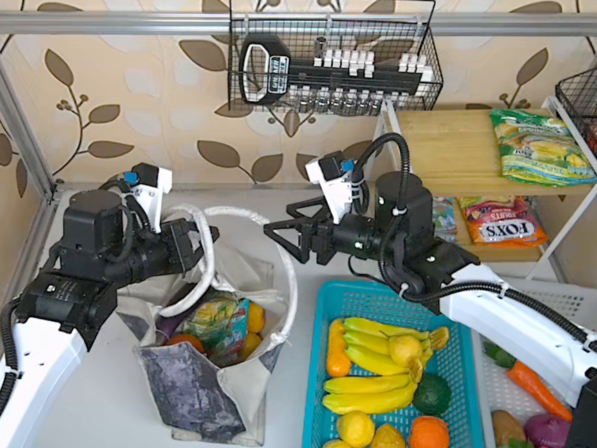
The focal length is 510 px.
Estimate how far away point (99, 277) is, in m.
0.561
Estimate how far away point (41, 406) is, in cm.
46.7
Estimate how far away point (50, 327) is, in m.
0.497
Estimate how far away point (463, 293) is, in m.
0.576
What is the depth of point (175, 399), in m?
0.769
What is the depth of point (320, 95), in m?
0.881
